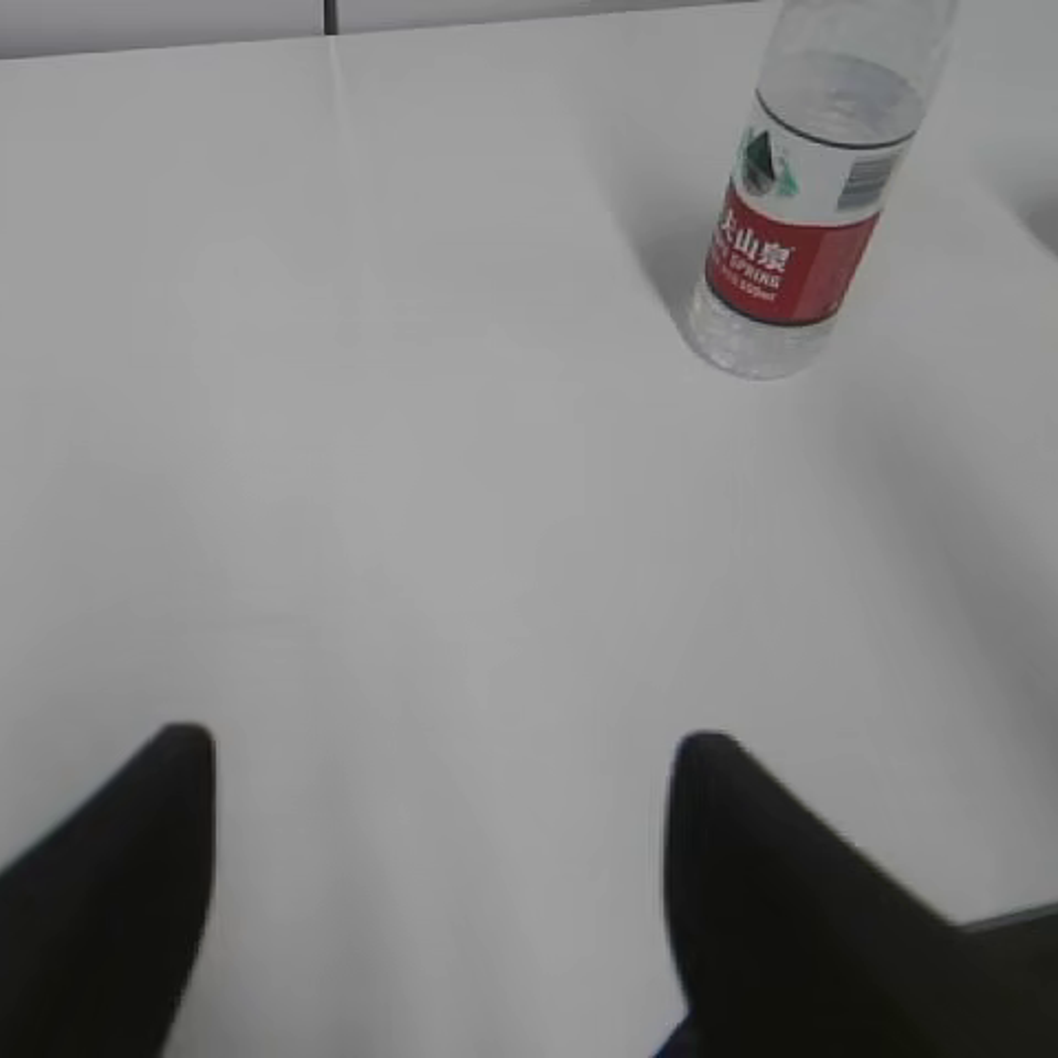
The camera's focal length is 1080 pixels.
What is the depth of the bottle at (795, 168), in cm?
39.8
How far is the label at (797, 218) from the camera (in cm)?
41.1
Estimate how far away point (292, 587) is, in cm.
39.4
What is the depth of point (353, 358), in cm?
47.3
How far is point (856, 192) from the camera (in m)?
0.402
